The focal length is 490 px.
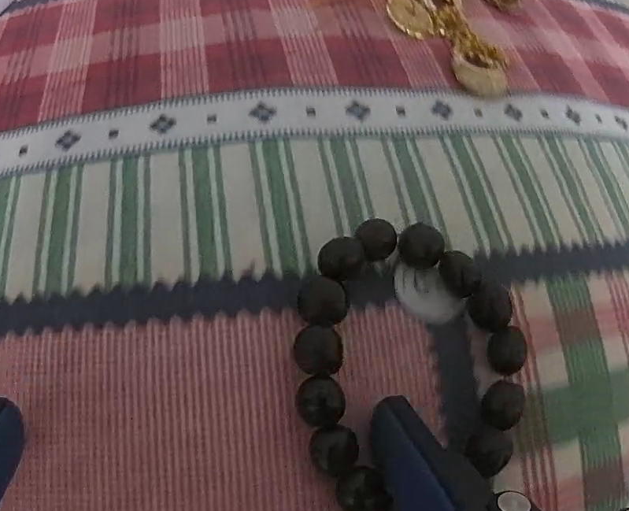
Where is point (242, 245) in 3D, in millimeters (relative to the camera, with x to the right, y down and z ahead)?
(-20, -3, 135)

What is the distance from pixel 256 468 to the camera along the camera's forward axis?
0.358 ft

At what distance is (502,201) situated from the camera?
15.5cm

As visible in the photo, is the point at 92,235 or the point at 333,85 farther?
the point at 333,85

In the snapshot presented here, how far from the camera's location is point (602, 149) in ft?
0.577

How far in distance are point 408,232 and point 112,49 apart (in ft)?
0.432

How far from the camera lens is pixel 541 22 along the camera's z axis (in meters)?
0.213

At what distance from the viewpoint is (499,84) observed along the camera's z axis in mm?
176

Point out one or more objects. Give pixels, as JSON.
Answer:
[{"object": "black bead bracelet", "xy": [409, 367]}]

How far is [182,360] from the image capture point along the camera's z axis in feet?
0.389

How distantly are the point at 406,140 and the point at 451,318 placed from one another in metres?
0.062

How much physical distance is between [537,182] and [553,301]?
0.044 metres

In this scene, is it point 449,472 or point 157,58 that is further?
point 157,58

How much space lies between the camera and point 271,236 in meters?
0.137

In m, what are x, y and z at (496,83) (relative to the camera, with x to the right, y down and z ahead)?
(0.075, -0.066, 0.175)

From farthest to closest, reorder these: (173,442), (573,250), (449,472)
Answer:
1. (573,250)
2. (173,442)
3. (449,472)

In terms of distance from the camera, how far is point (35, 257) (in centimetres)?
12.6

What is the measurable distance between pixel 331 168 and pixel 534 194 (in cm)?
7.3
